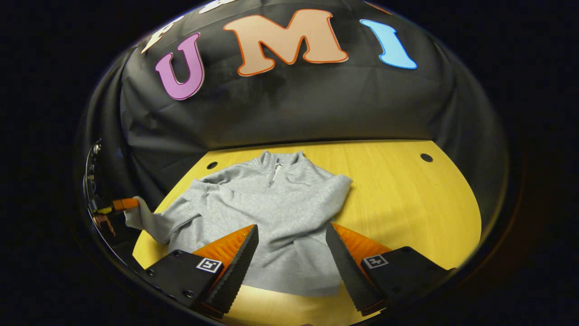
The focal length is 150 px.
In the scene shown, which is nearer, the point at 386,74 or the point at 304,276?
the point at 304,276

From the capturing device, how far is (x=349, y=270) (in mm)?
68

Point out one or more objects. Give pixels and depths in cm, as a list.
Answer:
- black cloth wall (294, 113): 46.2 cm
- yellow table (407, 199): 25.0 cm

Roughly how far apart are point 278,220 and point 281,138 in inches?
14.71

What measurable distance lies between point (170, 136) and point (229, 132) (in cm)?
37.6

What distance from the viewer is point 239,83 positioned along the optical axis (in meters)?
0.395

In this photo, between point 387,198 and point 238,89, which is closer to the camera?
point 387,198

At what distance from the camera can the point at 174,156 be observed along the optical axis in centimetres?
60.7

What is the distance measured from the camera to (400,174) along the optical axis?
1.042 ft

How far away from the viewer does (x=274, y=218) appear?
10.50 inches

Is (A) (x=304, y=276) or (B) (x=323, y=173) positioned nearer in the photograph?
(A) (x=304, y=276)

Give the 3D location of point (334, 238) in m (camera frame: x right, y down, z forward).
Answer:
(0.042, 0.078, 0.120)

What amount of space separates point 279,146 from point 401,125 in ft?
1.649

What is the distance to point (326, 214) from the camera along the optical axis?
229 mm

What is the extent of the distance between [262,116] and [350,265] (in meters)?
0.517

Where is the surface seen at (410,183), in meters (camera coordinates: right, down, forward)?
(0.316, 0.051, 0.283)

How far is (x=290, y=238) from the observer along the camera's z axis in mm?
218

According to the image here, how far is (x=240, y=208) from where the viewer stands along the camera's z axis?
0.333m
